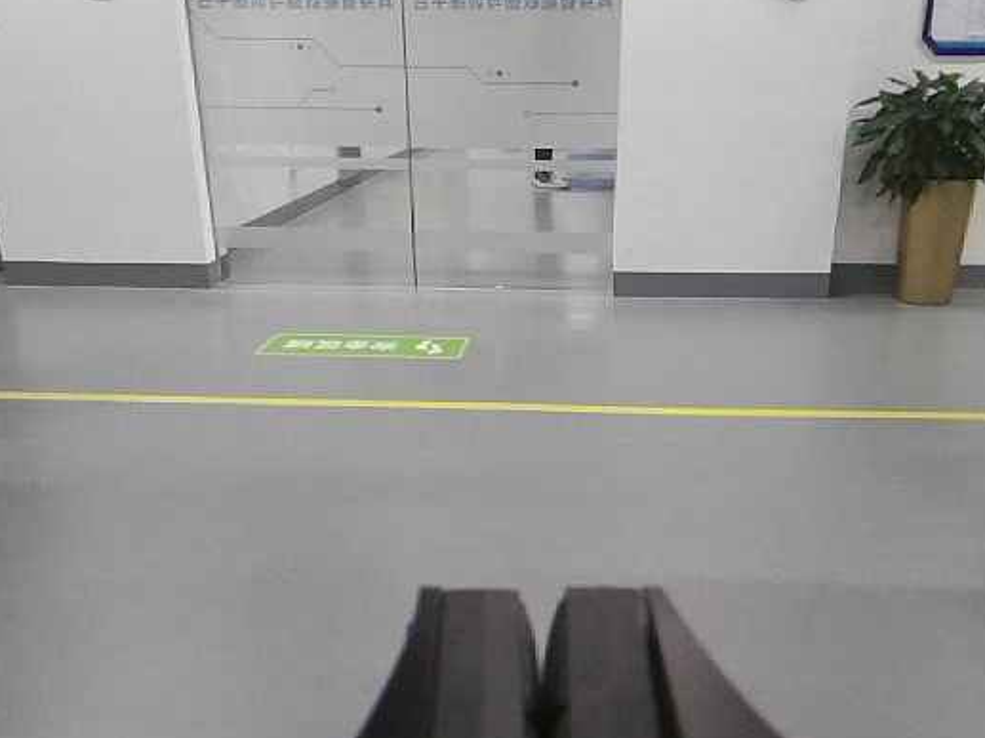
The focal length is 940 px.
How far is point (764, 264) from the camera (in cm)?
421.6
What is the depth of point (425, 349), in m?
3.47
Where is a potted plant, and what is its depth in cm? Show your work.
Pixel: (936, 134)
Edges: (897, 285), (953, 73)
Size in pixels = sqrt((953 - 897)^2 + (285 - 73)^2) = 219 px
Physical size: about 90.2 cm
Distance = focal length * physical size / size in pixels = 940 * 90.2 / 219 = 387.2 cm
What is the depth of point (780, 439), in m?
2.66
